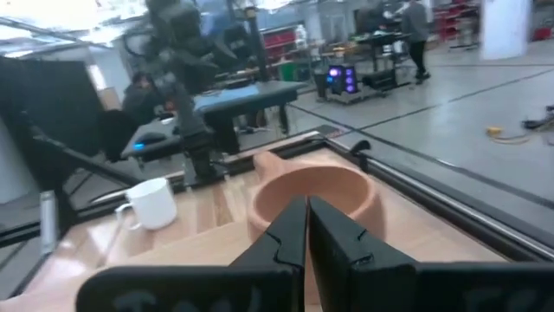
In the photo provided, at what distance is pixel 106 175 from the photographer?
71.3 cm

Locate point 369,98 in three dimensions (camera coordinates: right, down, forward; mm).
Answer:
(1353, -866, 4137)

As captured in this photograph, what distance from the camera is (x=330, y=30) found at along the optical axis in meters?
4.660

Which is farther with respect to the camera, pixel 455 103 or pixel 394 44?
pixel 394 44

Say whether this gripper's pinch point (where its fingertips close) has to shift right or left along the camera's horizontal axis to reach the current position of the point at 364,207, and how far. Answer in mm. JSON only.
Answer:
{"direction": "right", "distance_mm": 40}

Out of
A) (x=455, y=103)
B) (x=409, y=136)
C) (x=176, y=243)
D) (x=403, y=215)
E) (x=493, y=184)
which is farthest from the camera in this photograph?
(x=455, y=103)

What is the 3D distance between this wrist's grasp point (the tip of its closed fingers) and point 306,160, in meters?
0.671

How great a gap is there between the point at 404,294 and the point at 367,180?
0.156m

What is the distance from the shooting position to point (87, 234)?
645 mm

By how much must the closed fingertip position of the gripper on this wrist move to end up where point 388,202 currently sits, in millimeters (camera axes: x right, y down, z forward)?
(94, 24, 155)

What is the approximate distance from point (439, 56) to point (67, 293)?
20.720ft

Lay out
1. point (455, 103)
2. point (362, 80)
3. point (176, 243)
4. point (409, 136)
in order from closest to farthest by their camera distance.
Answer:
point (176, 243) < point (409, 136) < point (455, 103) < point (362, 80)

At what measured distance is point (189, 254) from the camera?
0.850ft

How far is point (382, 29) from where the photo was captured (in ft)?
13.233

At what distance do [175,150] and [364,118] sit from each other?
110.28 inches

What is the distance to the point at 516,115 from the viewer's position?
261.8 cm

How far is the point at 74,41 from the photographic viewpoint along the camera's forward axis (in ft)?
12.497

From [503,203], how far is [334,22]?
12.776ft

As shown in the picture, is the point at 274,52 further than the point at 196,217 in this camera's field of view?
Yes

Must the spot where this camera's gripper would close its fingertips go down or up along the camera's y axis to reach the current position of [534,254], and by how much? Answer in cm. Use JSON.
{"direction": "down", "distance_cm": 9.9}

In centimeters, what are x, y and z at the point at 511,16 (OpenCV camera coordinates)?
(344.9, -208.0, 409.4)

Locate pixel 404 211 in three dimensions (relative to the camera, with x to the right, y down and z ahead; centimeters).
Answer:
(11.2, 4.8, 24.7)

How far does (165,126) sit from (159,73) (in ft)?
2.910

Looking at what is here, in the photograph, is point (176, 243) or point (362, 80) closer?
point (176, 243)

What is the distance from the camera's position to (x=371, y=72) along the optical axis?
3.928 metres

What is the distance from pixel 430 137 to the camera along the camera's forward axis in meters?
2.609

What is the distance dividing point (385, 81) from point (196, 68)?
4.013 meters
